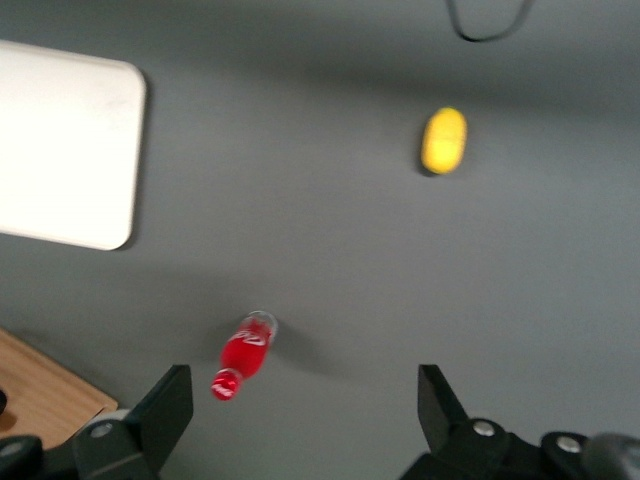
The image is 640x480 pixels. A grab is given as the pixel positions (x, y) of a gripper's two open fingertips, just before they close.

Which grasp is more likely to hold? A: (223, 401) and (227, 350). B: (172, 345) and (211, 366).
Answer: A

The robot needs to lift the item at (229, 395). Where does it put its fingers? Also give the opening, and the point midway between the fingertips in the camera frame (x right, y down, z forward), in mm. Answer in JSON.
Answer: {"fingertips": [[210, 366], [249, 385]], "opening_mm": 50, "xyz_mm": [-108, 156, 440]}

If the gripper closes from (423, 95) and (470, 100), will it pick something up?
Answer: No

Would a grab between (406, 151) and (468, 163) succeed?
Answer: Yes

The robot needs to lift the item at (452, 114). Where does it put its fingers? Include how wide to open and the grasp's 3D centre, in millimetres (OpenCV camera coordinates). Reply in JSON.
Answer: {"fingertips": [[417, 139], [463, 145]], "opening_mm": 65, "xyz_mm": [160, -135, 530]}

